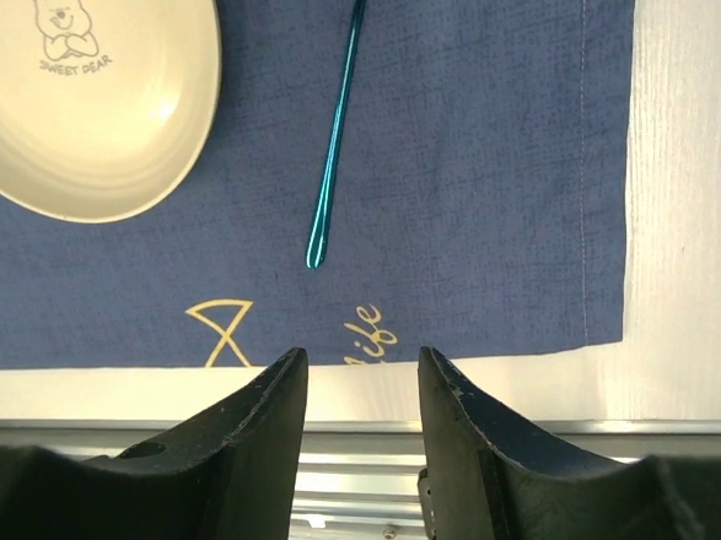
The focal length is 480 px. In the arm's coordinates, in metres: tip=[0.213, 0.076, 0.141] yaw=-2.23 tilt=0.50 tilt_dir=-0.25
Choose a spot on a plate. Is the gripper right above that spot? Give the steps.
Plate: at (101, 76)
Where the gripper would land: (413, 229)
Gap right in the picture ≈ -0.174 m
Gap up in the picture ≈ 0.075 m
Picture right, in the arm's axes = (cos(yaw), sin(yaw)) = (cos(-2.23), sin(-2.23)) = (-0.612, -0.790)
Picture up, in the arm's axes = (-sin(yaw), cos(yaw)) = (0.790, -0.612)
Move = gap right * picture right + gap up * picture up = -0.174 * (-0.612, -0.790) + 0.075 * (0.790, -0.612) = (0.166, 0.092) m
Goal = tip + move = (0.213, 0.076) + (0.166, 0.092) = (0.379, 0.168) m
Length of the move = sqrt(0.166^2 + 0.092^2) = 0.190 m
Lined up (within 0.02 m)? 0.190 >= 0.02, so no
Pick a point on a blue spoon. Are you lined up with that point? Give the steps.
Blue spoon: at (319, 230)
Where the gripper would land: (413, 229)
Gap right in the picture ≈ -0.054 m
Gap up in the picture ≈ -0.005 m
Picture right, in the arm's axes = (cos(yaw), sin(yaw)) = (cos(-2.23), sin(-2.23)) = (-0.612, -0.790)
Picture up, in the arm's axes = (-sin(yaw), cos(yaw)) = (0.790, -0.612)
Move = gap right * picture right + gap up * picture up = -0.054 * (-0.612, -0.790) + (-0.005) * (0.790, -0.612) = (0.029, 0.046) m
Goal = tip + move = (0.213, 0.076) + (0.029, 0.046) = (0.242, 0.122) m
Length of the move = sqrt(0.029^2 + 0.046^2) = 0.054 m
Lined up (within 0.02 m)? 0.054 >= 0.02, so no
